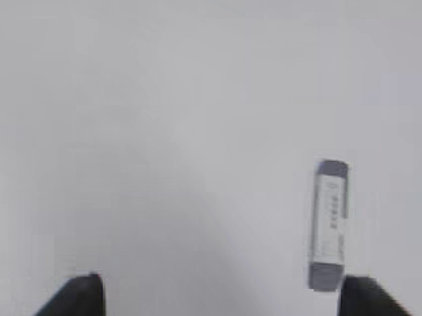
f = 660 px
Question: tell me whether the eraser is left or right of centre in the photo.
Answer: right

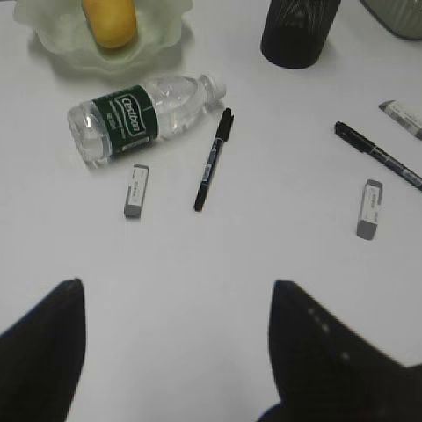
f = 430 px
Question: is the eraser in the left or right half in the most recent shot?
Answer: left

